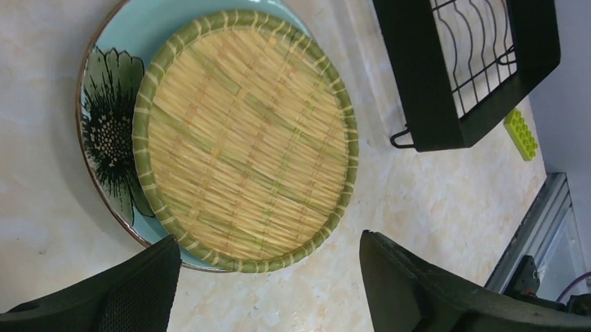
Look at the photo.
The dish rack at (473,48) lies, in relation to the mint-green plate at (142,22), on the right side of it in the image.
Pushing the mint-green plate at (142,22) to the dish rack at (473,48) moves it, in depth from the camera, farther
